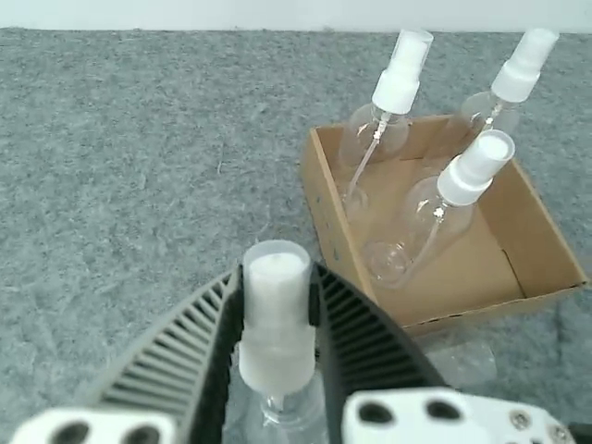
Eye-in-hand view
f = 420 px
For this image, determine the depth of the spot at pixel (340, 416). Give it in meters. Around 0.076 m.
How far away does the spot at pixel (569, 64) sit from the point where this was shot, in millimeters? I'd estimate 529 mm.
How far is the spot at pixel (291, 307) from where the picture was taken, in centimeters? I'd estimate 12.6 cm.
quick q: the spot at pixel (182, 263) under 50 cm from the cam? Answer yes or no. yes
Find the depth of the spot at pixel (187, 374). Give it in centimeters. Around 8.5 cm.
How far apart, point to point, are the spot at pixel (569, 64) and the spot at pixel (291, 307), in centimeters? Around 57.9 cm, point to point.
